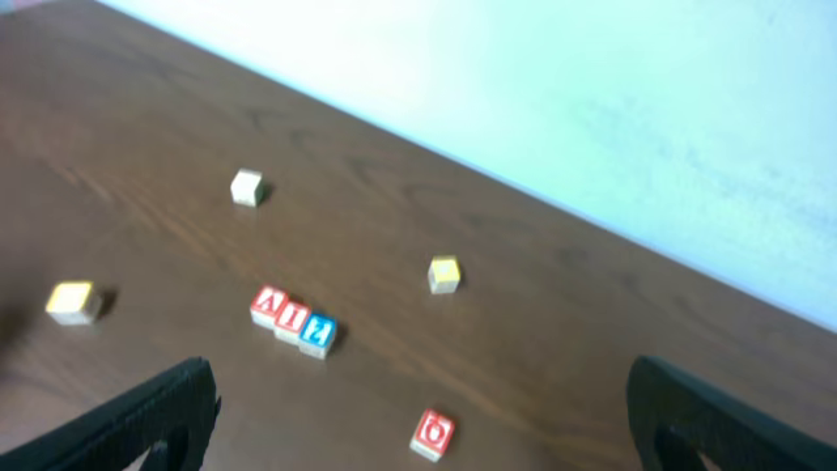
side shift to align with the block at <434, 431>: Right 0.7 inches
left or right from the jaws to the red-bordered white cube at <292, 318>: Left
gap fingertips the yellow cube at <442, 275>: 16.3 inches
the block at <434, 431> forward offset from the gripper tips along the tool axis: 8.3 inches
